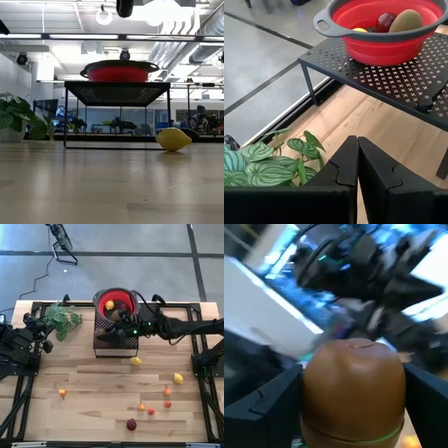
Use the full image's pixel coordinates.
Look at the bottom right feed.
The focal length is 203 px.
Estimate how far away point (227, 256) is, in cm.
301.1
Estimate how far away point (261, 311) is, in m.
3.358
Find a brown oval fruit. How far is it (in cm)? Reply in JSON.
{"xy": [353, 382], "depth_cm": 8.1}
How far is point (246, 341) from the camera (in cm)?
297.5
